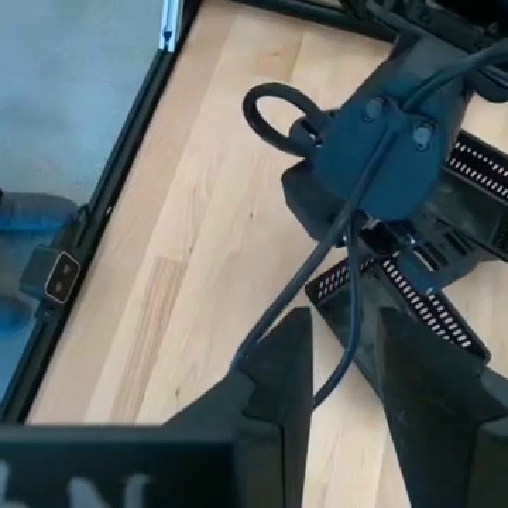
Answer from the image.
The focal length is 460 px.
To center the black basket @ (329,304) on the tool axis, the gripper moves 2.4cm to the right and 14.3cm down.
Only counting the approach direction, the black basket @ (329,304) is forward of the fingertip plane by 30.0cm.
